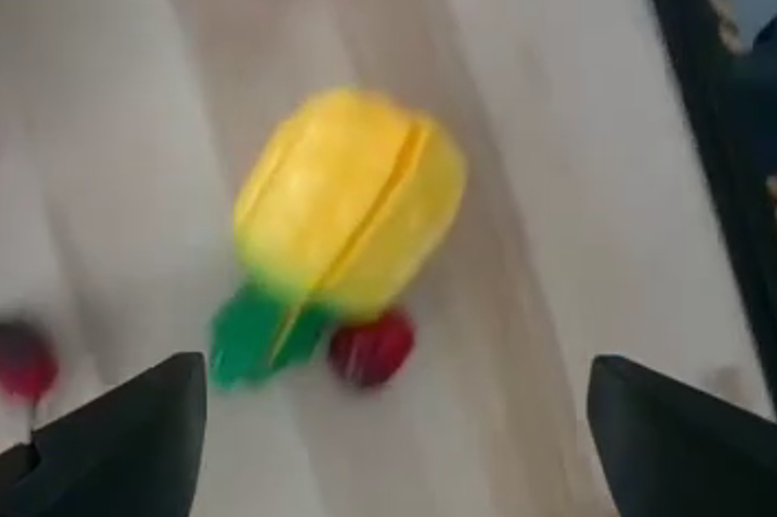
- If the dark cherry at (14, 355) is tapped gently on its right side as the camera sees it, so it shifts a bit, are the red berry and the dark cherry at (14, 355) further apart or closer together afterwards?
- further apart
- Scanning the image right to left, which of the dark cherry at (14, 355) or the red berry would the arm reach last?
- the dark cherry
